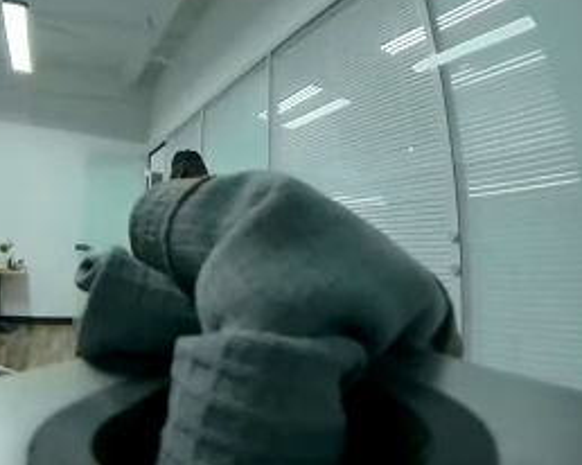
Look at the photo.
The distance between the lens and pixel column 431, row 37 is 3.5 feet.
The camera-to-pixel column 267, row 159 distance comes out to 6.4 feet.
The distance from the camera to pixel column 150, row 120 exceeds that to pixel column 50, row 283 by 2.3 feet.
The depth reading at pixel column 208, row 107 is 9.0 feet.
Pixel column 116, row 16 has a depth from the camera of 8.9 feet.
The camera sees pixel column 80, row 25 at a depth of 9.0 feet.
